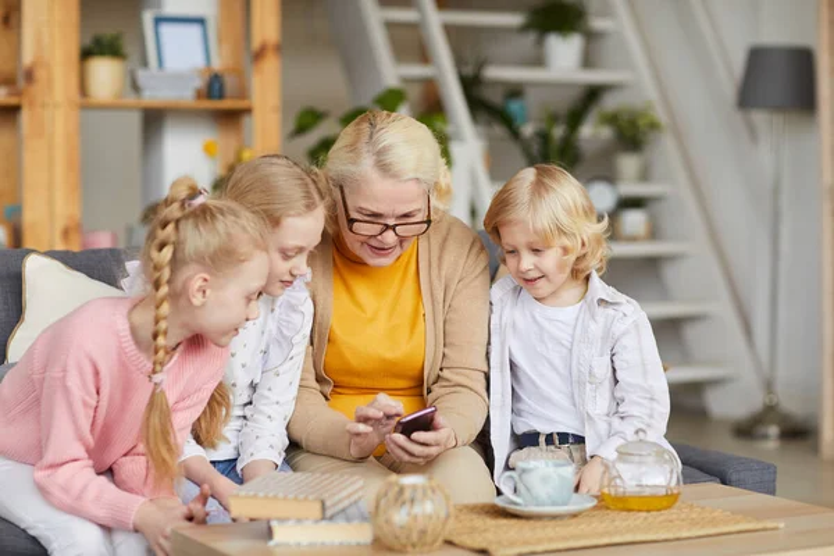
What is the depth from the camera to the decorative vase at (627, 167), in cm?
623.8
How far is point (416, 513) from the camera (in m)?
1.73
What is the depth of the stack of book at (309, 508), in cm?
177.8
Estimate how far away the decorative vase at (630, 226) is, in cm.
611.9
